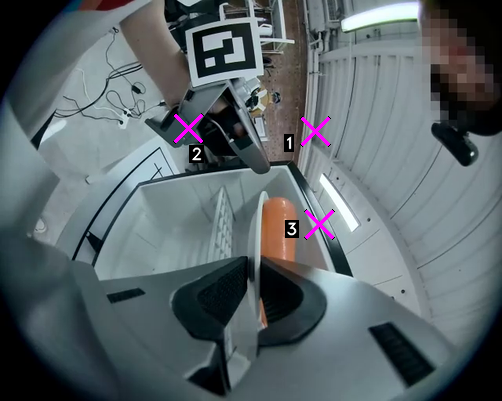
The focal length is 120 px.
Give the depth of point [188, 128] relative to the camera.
13 centimeters
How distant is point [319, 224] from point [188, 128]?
22 centimeters
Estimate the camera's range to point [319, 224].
16 centimeters
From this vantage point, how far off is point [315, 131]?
249 centimeters
